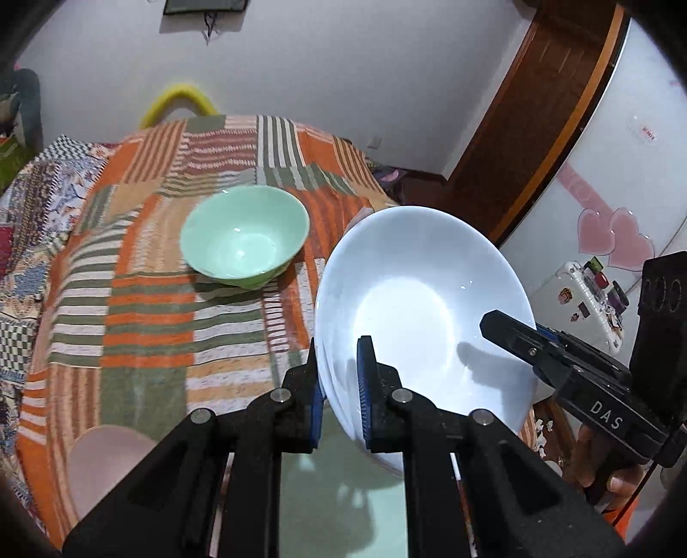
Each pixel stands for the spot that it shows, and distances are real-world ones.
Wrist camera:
Query: I'm wondering how far the point at (490, 130) is from the point at (535, 371).
Result: approx. 221.6 centimetres
Query: please estimate depth for the striped cloth seen at (141, 326)
Result: approx. 21.5 centimetres
Query: Depth of the point at (134, 179) from the viewer?
Result: approx. 40.4 centimetres
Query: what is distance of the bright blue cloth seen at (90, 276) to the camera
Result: not visible
Query: Which one is farther, camera-wise: the white bowl seen at (420, 301) or the point at (270, 379)?
Result: the point at (270, 379)
